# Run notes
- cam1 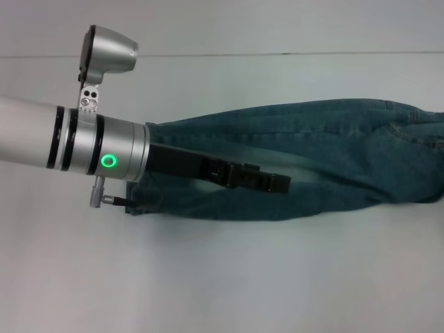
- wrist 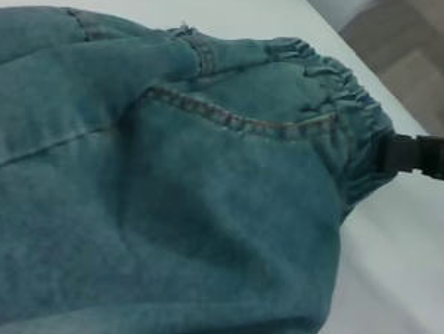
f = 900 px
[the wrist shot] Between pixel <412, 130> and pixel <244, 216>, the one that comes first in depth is pixel <244, 216>.
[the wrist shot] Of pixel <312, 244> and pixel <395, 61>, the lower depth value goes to pixel <312, 244>.
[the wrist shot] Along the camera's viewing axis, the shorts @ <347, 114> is 17.7 inches out.
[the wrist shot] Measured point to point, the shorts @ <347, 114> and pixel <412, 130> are 10.5 inches apart.
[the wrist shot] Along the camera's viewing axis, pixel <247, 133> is 16.3 inches out.
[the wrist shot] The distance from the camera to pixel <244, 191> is 15.6 inches.
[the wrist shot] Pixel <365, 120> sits 17.9 inches from the camera.
